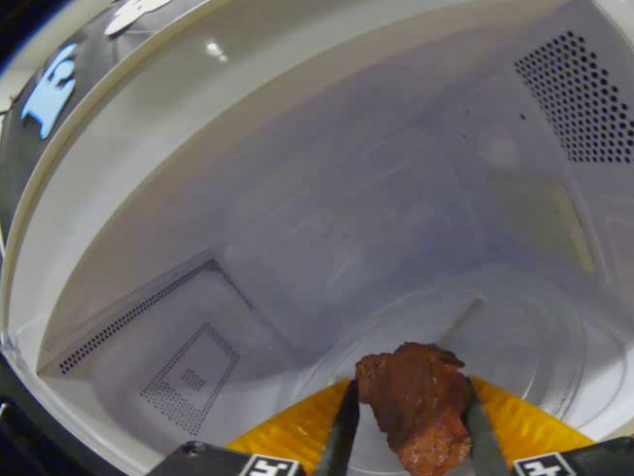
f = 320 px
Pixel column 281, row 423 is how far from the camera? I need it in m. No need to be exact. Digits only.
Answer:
0.09
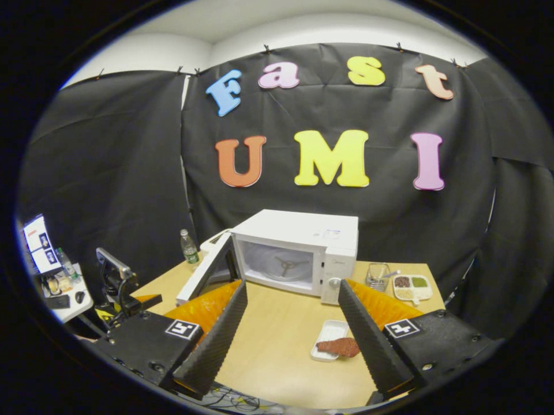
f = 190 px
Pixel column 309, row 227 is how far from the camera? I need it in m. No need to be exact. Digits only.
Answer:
0.61
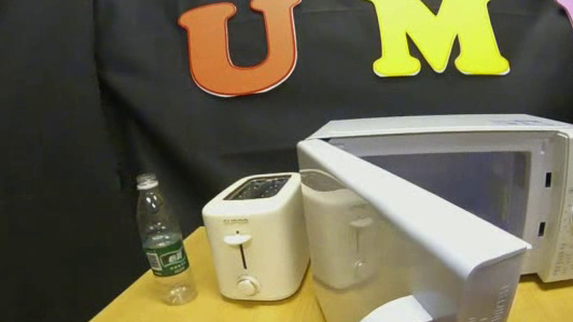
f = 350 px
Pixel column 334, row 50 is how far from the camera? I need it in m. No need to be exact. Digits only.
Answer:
0.77
